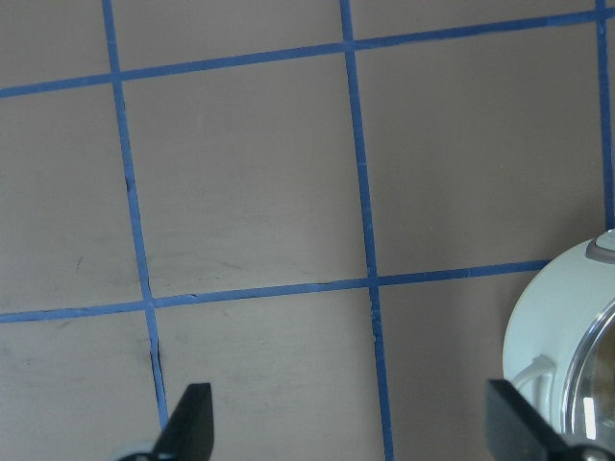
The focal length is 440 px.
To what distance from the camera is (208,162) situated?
1.492 feet

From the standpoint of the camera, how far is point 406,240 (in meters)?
0.451

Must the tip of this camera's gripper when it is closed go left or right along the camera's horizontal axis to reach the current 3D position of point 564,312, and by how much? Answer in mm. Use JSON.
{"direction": "right", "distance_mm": 188}

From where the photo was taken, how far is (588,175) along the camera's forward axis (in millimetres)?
436

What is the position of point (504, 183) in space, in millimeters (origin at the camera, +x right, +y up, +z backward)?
(191, 45, -441)

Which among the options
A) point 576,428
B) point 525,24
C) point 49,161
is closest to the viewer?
point 576,428

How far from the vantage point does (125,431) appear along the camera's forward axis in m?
0.486

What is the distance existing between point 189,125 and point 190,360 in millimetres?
247

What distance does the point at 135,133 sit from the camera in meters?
0.456

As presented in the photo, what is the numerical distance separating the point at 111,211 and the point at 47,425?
25.2cm

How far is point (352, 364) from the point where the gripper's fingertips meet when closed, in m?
0.317

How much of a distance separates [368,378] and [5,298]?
1.313ft

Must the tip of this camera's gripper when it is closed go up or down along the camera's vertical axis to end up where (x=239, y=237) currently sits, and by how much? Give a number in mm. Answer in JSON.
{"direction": "up", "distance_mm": 50}

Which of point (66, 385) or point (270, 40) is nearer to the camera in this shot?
point (270, 40)

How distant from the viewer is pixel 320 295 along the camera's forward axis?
1.511ft

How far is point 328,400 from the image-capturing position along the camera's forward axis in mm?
470

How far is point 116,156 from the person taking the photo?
0.459 metres

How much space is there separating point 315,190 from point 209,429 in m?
0.330

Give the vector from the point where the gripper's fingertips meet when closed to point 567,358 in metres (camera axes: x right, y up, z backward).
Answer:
(0.177, -0.037, -0.166)

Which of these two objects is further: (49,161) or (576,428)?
(49,161)

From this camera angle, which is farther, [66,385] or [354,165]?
[66,385]

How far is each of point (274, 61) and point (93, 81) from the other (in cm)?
18.7

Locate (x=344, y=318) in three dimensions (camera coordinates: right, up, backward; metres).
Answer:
(0.034, -0.092, -0.461)

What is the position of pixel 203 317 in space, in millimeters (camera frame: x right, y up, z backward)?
(-115, -93, -469)

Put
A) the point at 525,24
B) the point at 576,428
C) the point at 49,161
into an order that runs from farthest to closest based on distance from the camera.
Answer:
the point at 49,161, the point at 525,24, the point at 576,428

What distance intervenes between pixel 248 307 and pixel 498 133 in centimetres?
30.7

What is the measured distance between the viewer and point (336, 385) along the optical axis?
46.8 centimetres
